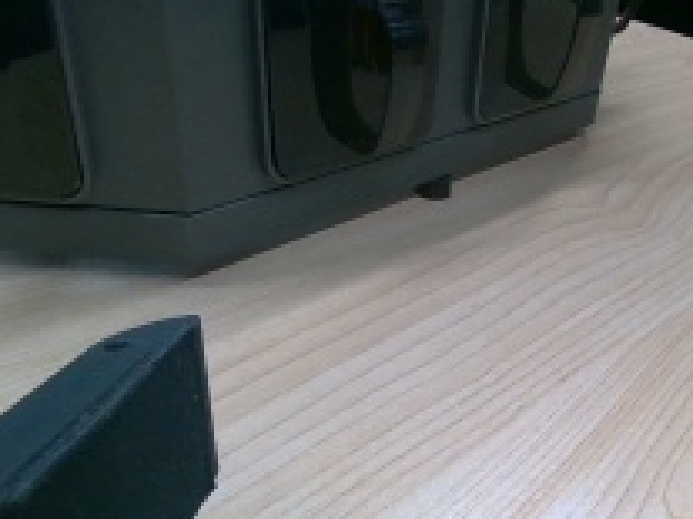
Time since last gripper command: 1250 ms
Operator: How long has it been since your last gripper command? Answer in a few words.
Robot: 1250 ms
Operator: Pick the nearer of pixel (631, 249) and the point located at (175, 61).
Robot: the point located at (175, 61)
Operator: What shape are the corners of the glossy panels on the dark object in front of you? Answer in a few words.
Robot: Rounded
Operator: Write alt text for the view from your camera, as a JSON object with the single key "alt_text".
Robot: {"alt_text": "Close view of the base of a dark grey object with shiny black panels on a pale wood-grain surface, with part of a dark gripper at the lower left"}
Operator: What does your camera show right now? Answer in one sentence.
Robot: A dark grey, angular appliance-like object with glossy black panels stands on a light wood-grain surface, with a dark gripper finger at the lower left.
